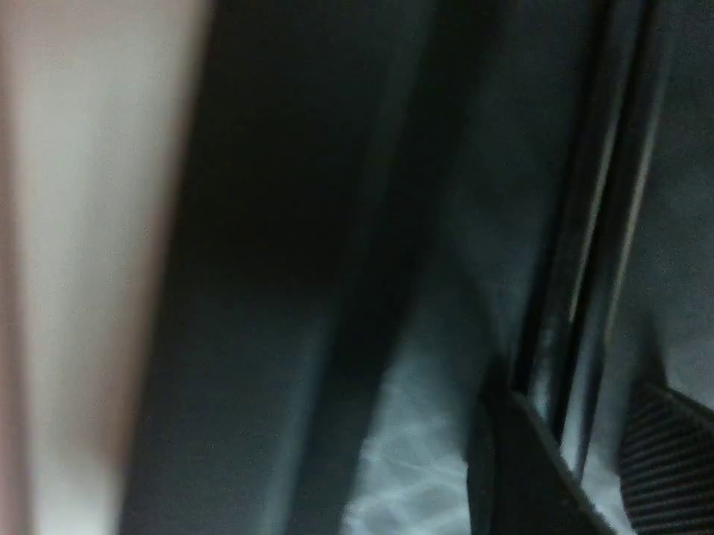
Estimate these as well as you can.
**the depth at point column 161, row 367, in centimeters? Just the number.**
12

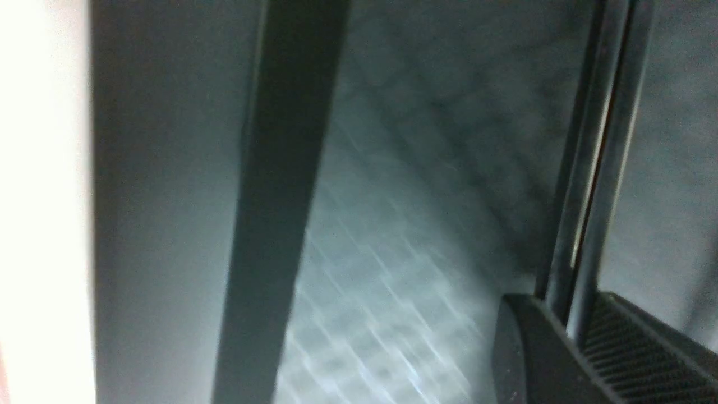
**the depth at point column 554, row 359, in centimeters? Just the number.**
9

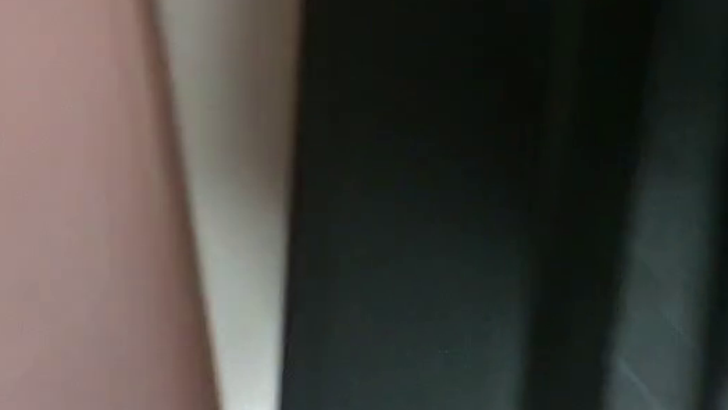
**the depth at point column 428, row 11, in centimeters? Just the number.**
15

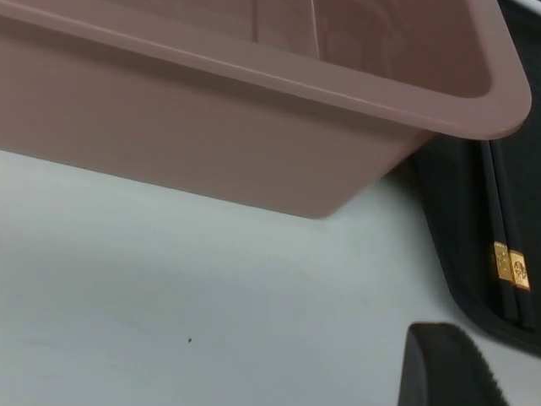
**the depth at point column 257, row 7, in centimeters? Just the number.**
40

